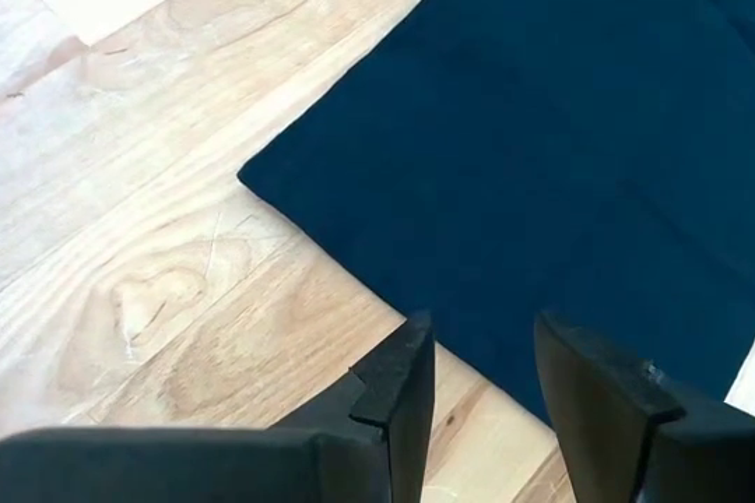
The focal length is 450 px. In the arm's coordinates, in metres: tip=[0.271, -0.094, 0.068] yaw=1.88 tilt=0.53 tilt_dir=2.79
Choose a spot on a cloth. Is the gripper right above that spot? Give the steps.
Cloth: pixel (568, 155)
Going straight down, the gripper lands at: (400, 316)
Gap right in the image ≈ 0.080 m
Gap up in the image ≈ 0.073 m
Image right, in the arm's axes = (cos(yaw), sin(yaw)) = (cos(1.88), sin(1.88)) = (-0.304, 0.953)
Image up, in the arm's axes = (-sin(yaw), cos(yaw)) = (-0.953, -0.304)
Move = gap right × image right + gap up × image up = 0.080 × (-0.304, 0.953) + 0.073 × (-0.953, -0.304) = (-0.094, 0.054) m
New position = tip + move = (0.271, -0.094) + (-0.094, 0.054) = (0.177, -0.040) m
Distance to move = √((-0.094)² + 0.054²) = 0.108 m
Lined up (within 0.02 m)? 0.108 ≥ 0.02, so no
